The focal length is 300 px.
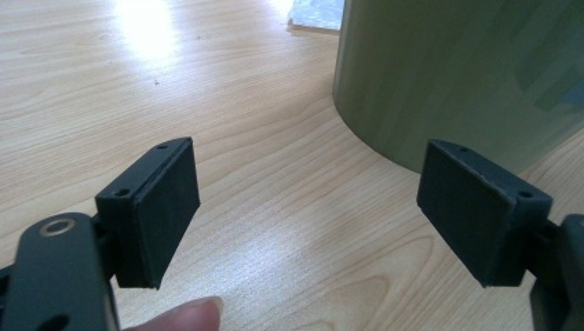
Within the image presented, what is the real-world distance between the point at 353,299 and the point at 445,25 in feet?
0.43

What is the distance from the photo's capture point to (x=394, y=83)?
165mm

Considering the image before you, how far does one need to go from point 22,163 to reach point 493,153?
0.887 ft

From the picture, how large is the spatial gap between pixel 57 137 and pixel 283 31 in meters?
0.22

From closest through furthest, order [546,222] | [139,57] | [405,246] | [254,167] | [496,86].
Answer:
[546,222] → [496,86] → [405,246] → [254,167] → [139,57]

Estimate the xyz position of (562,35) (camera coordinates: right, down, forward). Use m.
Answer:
(0.104, -0.050, 0.113)

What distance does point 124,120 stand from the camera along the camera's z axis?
0.20m

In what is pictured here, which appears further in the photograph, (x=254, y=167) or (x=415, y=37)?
(x=254, y=167)

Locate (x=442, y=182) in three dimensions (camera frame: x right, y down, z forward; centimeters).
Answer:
(4.8, 0.6, 9.3)

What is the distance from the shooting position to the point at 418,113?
0.17 m

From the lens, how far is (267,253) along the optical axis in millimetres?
150

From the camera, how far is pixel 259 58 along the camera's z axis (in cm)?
26.9

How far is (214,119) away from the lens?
0.692 ft

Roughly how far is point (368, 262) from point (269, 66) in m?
0.18

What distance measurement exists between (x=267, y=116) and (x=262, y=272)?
115 millimetres

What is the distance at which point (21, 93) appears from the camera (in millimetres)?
210

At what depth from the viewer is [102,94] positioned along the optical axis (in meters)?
0.22

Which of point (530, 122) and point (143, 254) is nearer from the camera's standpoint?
point (143, 254)

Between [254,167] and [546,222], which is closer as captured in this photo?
[546,222]

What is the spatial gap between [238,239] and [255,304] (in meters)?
0.03

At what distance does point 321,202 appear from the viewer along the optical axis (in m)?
0.17

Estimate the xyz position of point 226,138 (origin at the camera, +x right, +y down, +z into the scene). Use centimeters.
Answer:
(-4.3, -1.7, 19.9)

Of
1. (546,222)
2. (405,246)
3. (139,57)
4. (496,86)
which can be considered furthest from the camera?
(139,57)
